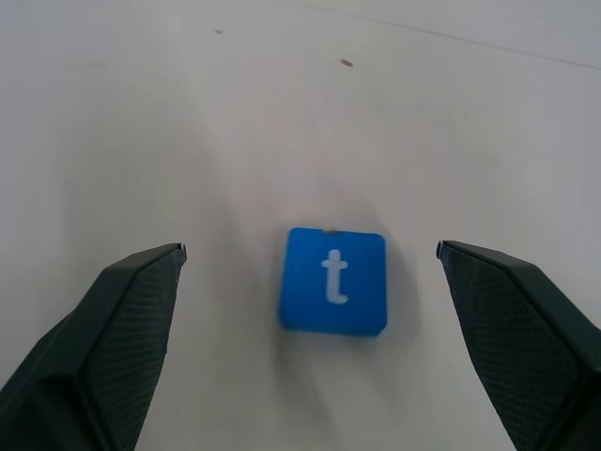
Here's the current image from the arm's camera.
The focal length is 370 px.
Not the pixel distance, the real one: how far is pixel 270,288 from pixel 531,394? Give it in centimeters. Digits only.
7.4
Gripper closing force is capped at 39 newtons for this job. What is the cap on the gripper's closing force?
The closing force is capped at 39 newtons.
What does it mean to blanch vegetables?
Boil them briefly, then cool them in ice water.
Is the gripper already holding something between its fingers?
No, the fingers are open.
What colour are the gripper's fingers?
Black.
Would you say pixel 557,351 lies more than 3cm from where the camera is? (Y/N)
Y
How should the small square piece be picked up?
Grip it gently by opposite sides.
